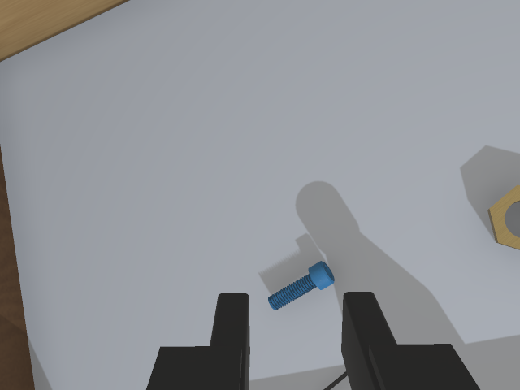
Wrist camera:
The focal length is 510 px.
Query: If you want to line up with the bolt, is it a left or a right move?
(A) left
(B) right
Result: B
Query: Is the spot at (134, 145) less than 220 mm from the gripper's fingertips?
(A) No
(B) Yes
Result: A
Query: tcp to the bolt along the approach axis, how far
(A) 93 mm
(B) 199 mm
(C) 425 mm
Result: B
Query: Robot: what's my move to the spot at (319, 58) in my own frame, on all axes?
(A) 36 mm to the left, 73 mm up, 271 mm forward
(B) 36 mm to the right, 73 mm down, 271 mm forward
(C) 36 mm to the right, 73 mm up, 271 mm forward
(D) 36 mm to the left, 73 mm down, 271 mm forward
Result: C
